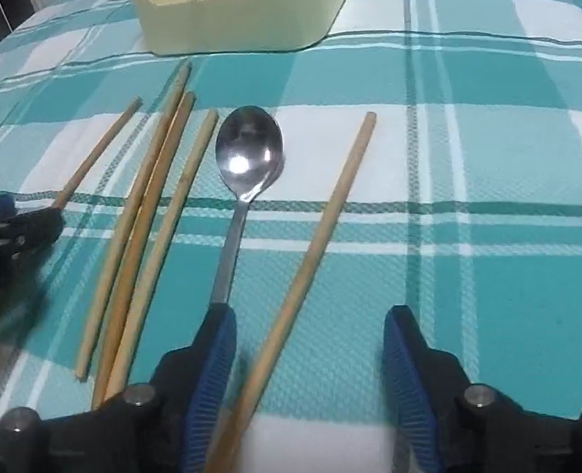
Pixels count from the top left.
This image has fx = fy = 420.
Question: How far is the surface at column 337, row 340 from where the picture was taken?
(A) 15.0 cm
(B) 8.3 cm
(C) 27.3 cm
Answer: (A)

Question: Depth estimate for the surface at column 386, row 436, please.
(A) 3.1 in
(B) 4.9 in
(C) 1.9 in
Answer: (B)

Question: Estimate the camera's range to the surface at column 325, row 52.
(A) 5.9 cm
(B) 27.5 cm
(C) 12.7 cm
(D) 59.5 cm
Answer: (B)

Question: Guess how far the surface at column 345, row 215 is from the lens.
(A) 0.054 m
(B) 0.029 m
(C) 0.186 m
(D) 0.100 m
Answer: (C)

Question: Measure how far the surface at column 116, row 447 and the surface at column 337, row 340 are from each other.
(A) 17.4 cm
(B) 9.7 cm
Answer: (B)

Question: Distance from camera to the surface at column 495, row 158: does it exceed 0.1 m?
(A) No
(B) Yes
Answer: (B)

